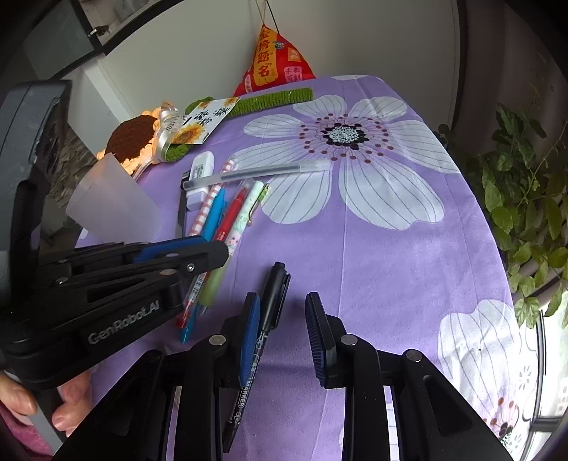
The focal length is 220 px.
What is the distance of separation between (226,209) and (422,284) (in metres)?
0.169

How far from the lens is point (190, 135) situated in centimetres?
25.8

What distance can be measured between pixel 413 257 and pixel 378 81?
0.332m

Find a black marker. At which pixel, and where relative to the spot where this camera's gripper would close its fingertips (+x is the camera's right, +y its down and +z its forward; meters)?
[273,298], offset (-0.006, -0.002, 0.001)

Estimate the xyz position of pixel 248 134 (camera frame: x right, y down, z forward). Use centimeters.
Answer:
(-4.3, -13.9, 25.7)

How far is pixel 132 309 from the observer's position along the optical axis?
60 millimetres

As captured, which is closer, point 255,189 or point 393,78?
point 255,189

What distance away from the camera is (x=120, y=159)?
0.268 metres

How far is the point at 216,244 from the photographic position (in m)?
0.141

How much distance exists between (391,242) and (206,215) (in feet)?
0.514

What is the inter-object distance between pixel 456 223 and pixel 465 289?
0.053 meters

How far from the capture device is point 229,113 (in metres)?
0.285

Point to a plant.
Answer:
(525, 199)

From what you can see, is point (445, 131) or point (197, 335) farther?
point (445, 131)

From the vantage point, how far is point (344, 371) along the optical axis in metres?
0.068

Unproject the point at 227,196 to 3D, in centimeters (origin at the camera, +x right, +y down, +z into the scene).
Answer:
(-5.3, -4.4, 20.4)

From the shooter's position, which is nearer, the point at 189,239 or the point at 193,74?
the point at 189,239

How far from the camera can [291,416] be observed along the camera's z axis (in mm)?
99

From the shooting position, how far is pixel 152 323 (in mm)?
68
